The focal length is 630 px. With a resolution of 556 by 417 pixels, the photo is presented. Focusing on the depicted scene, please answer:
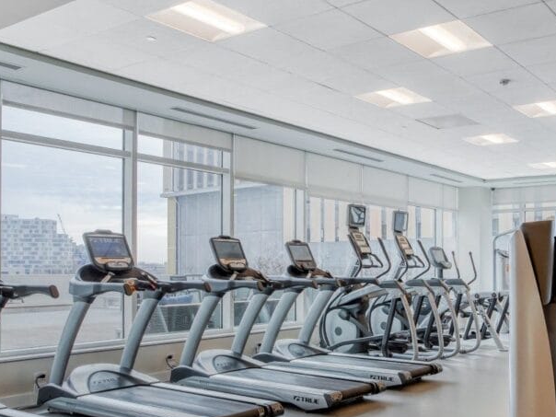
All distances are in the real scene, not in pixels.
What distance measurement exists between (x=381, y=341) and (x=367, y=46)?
4.30m

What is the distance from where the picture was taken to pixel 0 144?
6341 mm

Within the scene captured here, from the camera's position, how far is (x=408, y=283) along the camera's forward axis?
23.4 ft

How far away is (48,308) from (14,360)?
590mm

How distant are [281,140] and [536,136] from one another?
11.3 feet

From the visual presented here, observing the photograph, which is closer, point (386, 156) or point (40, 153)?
point (40, 153)

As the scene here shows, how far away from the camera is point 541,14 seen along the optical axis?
430 centimetres

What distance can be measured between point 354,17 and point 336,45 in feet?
1.98

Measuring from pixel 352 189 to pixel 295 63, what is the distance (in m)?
4.72

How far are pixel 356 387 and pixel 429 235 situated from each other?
7.32 meters

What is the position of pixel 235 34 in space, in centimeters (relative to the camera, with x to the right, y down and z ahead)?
(-28, -133, 518)

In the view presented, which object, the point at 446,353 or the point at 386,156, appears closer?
the point at 446,353

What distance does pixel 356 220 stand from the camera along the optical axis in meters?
7.50

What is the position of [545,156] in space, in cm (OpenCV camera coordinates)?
(421, -86, 936)

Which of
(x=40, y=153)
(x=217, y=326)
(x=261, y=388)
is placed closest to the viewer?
(x=261, y=388)

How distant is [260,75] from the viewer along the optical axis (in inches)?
242

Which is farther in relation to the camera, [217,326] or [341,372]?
[217,326]

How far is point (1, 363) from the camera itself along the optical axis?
19.8 feet

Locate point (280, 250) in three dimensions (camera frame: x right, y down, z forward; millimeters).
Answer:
(78, 617, 9120)

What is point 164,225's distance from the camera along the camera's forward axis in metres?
7.63

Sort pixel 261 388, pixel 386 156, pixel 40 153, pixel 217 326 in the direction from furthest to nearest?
1. pixel 386 156
2. pixel 217 326
3. pixel 40 153
4. pixel 261 388

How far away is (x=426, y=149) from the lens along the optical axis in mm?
9218

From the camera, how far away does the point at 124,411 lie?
4.91 metres
